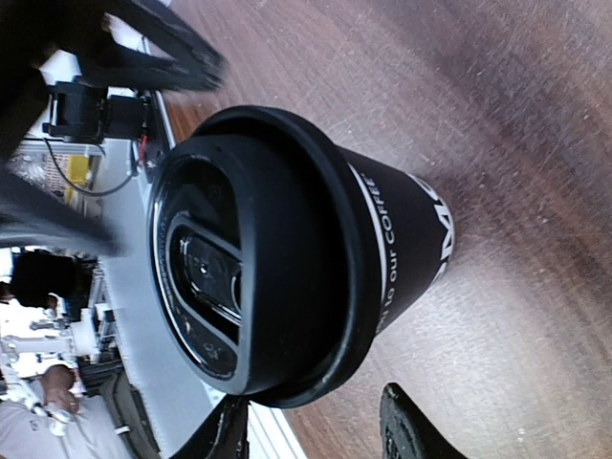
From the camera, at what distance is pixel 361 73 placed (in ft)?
0.60

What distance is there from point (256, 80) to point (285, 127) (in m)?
0.21

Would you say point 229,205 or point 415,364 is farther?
point 415,364

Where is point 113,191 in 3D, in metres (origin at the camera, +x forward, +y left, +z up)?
(0.571, 0.399, 0.072)

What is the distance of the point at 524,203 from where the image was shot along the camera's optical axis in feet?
0.42

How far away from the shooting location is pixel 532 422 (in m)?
0.12

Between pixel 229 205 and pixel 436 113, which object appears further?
pixel 436 113

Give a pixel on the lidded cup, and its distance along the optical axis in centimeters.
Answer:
(277,249), 6.0 centimeters

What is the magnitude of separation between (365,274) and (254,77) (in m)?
0.24

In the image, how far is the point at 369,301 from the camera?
6.5cm

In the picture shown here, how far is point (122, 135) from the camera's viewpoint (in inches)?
15.17

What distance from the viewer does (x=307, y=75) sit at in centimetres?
21.3

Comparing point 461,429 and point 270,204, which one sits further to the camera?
point 461,429

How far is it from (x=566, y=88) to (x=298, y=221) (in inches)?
5.59

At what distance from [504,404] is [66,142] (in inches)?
19.24

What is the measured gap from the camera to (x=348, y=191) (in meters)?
0.07

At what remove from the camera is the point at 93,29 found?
0.09 metres

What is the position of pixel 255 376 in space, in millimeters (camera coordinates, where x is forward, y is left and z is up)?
(65, 12, -33)
